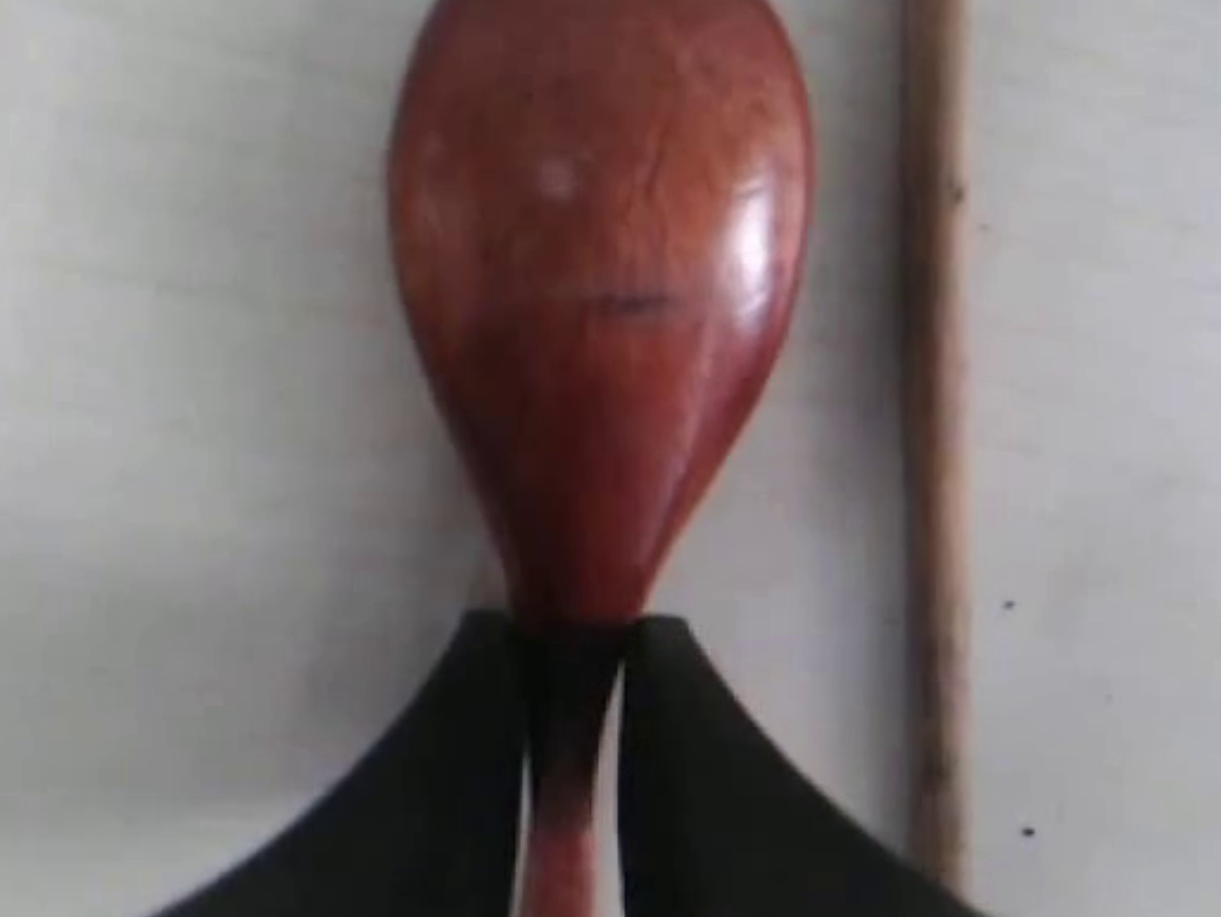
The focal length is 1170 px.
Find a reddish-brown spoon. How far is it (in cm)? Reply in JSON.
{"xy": [602, 157], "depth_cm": 10.0}
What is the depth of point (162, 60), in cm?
9.9
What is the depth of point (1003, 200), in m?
0.126
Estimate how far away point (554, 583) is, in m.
0.110
